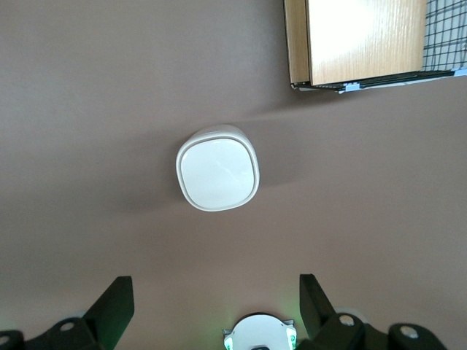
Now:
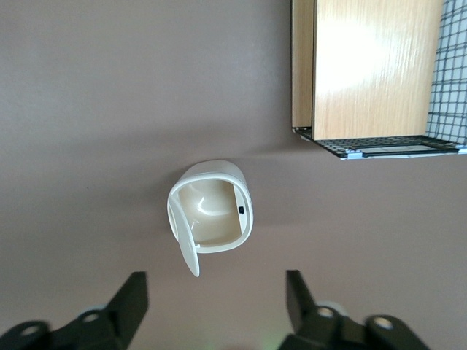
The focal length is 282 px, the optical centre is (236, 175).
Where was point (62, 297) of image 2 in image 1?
[84, 272]
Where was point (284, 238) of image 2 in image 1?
[292, 197]
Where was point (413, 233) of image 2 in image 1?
[418, 181]
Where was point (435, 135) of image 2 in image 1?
[432, 68]
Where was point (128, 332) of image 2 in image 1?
on the gripper
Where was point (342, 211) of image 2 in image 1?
[346, 165]
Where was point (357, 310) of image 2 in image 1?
[368, 262]
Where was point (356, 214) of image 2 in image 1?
[360, 167]
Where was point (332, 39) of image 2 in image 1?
out of view
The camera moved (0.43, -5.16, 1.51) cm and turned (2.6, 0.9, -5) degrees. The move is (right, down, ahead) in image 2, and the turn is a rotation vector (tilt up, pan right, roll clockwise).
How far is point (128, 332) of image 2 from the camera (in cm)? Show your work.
Same point in image 1: it moves with the camera, so can't triangulate
Depth by eye ≈ 11.8 cm
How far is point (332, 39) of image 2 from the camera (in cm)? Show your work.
Same point in image 1: out of view, so can't triangulate
Depth by eye ≈ 35.5 cm
